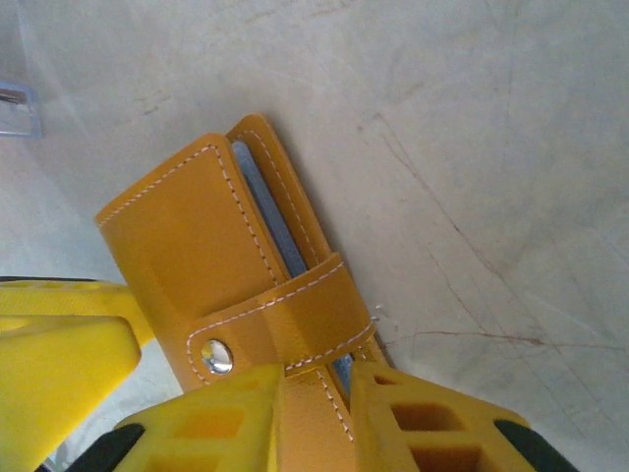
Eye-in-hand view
The spot at column 257, row 413 lies at roughly 0.067 meters from the camera.
The spot at column 543, row 421 lies at roughly 0.085 meters from the camera.
The spot at column 89, row 411 lies at roughly 0.096 meters from the camera.
The spot at column 231, row 186 lies at roughly 0.093 meters from the camera.
The spot at column 531, row 122 lies at roughly 0.068 meters from the camera.
